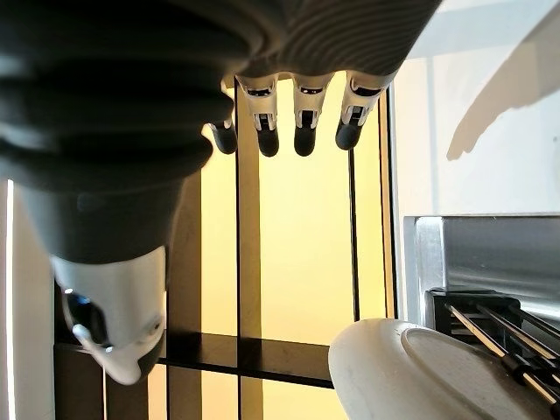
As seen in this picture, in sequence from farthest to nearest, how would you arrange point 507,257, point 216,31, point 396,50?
1. point 507,257
2. point 396,50
3. point 216,31

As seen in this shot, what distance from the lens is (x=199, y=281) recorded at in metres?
0.749

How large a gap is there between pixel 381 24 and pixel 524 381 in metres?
0.193

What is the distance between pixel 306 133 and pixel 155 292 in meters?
0.127

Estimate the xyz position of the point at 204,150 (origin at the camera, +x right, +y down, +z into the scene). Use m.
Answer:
(-0.014, -0.016, 0.062)

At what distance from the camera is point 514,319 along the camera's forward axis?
0.298 metres

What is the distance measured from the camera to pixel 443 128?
469mm

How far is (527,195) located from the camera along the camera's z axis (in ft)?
1.229

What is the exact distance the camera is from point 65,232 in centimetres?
5.5

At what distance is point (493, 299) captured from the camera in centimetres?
31.0

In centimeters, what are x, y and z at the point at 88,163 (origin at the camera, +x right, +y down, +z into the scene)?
(-3.1, -1.0, 4.9)

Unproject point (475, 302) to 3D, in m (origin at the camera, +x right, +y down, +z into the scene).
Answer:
(0.235, 0.089, 0.311)

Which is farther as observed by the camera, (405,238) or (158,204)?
(405,238)

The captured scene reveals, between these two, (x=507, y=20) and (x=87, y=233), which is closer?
(x=87, y=233)

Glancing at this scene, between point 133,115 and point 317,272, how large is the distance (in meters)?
0.674

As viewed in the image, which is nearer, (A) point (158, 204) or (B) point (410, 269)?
(A) point (158, 204)

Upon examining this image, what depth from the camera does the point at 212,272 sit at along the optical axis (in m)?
0.741

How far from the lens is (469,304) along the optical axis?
0.312 metres

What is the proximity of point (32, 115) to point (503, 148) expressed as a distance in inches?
20.83

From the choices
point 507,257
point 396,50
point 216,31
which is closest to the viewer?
point 216,31

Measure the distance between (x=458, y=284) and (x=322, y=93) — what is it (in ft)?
1.078

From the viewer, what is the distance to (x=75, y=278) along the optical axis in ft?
0.206

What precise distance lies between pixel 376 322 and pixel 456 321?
0.188m
